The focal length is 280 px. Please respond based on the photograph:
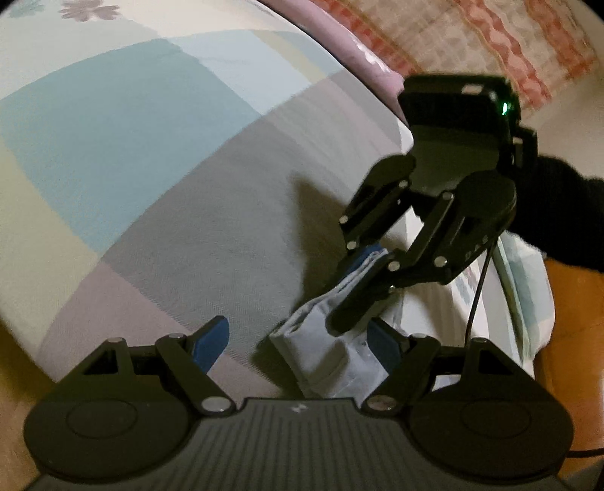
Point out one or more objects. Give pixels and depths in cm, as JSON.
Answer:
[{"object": "folded pale-blue cloth garment", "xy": [332, 340], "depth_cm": 15.6}, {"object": "checked bedsheet", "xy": [189, 226], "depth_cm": 16.1}]

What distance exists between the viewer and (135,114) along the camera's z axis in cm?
16.6

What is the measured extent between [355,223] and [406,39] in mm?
1806

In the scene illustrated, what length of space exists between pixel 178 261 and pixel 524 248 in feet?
3.474

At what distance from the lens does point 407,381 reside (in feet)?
0.225

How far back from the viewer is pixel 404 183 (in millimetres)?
166

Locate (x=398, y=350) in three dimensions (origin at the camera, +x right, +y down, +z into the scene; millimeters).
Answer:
(38, 35, 98)

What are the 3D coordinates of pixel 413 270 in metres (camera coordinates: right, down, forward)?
(0.056, 0.006, 0.128)

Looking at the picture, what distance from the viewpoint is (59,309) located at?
9.2 cm

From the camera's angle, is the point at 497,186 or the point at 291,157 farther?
the point at 291,157

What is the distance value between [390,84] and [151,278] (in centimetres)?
94.7

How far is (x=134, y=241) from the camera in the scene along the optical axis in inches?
5.24

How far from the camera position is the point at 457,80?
12.6 centimetres

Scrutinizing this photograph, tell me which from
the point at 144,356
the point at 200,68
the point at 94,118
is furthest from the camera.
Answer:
the point at 200,68

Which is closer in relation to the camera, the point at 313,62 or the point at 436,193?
the point at 436,193

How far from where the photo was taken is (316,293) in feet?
0.671

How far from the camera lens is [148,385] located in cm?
6.3

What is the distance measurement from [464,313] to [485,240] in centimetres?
37.3
